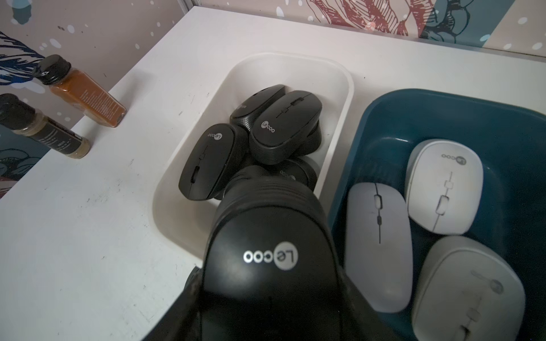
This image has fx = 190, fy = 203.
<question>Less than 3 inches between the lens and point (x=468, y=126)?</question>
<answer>nope</answer>
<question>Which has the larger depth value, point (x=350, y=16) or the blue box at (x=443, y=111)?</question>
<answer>point (x=350, y=16)</answer>
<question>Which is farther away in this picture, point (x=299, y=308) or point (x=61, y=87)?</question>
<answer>point (x=61, y=87)</answer>
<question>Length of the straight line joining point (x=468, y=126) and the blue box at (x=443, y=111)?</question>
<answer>1.0 inches</answer>
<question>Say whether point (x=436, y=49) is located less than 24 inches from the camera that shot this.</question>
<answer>yep</answer>
